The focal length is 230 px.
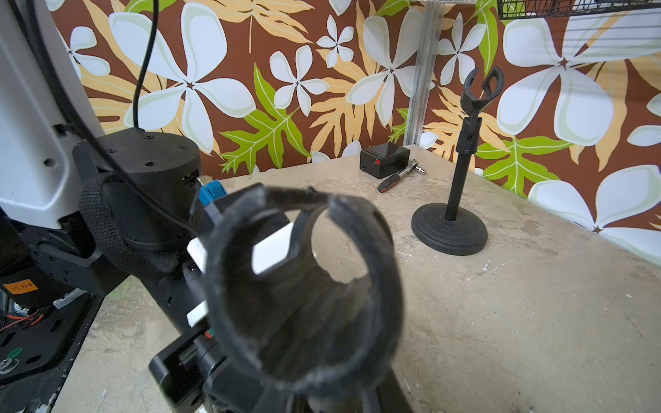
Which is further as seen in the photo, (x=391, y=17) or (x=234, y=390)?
(x=391, y=17)

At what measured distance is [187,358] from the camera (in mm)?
127

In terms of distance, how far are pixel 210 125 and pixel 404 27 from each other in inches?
21.20

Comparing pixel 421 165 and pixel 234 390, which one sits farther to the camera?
pixel 421 165

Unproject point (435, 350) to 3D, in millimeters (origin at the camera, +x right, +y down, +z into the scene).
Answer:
(108, 137, 236)

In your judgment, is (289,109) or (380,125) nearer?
(289,109)

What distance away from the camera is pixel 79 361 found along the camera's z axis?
235 mm

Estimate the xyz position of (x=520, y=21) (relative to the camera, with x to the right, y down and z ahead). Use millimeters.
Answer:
(367, -331, 445)

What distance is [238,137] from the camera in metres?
0.572

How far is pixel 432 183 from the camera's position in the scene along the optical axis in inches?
20.44

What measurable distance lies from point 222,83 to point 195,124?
107 mm

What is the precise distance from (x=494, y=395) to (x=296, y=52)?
2.056ft

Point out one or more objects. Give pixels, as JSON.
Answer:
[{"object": "microphone clip", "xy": [384, 293]}]

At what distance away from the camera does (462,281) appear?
303 mm

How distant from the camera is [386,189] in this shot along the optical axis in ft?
1.618

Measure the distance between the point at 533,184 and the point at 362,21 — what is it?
0.512 m

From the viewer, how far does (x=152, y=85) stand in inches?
18.24

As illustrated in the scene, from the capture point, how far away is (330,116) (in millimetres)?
637
